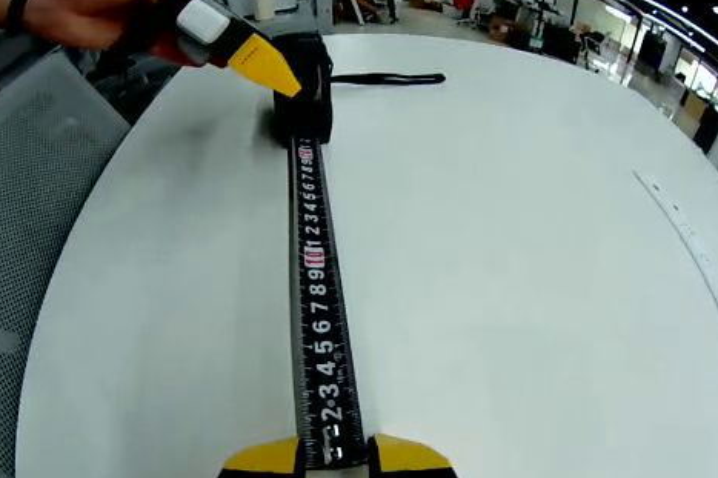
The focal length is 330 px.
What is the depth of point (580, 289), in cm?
16.8
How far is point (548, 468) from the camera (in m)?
0.114
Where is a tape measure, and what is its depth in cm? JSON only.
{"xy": [326, 397], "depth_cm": 12.0}
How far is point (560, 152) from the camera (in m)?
0.256
